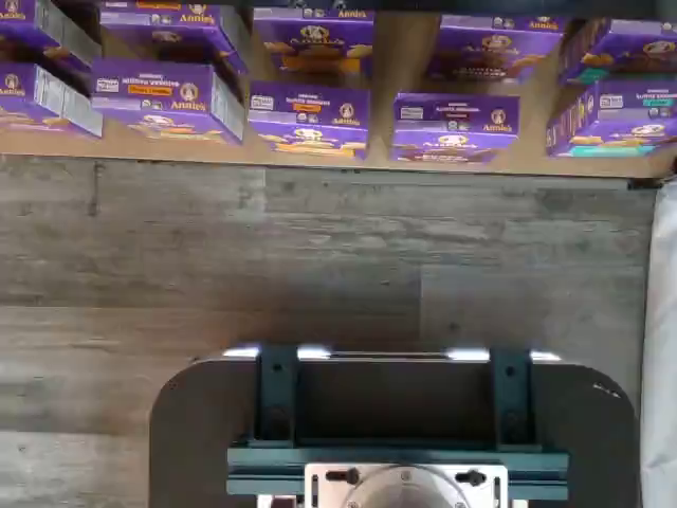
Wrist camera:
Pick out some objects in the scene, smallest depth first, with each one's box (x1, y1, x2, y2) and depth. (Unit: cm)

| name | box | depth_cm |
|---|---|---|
| purple snack box | [546, 79, 677, 157] | 72.1 |
| purple snack box | [391, 93, 519, 163] | 72.5 |
| purple snack box | [249, 81, 369, 159] | 72.7 |
| purple snack box | [92, 59, 244, 144] | 73.0 |
| purple snack box | [0, 62, 103, 138] | 73.3 |
| purple snack box | [100, 1, 250, 73] | 74.7 |
| purple snack box | [0, 0, 102, 83] | 75.6 |
| purple snack box | [559, 18, 677, 84] | 77.5 |
| purple snack box | [427, 15, 567, 80] | 78.1 |
| purple snack box | [254, 8, 374, 75] | 79.0 |

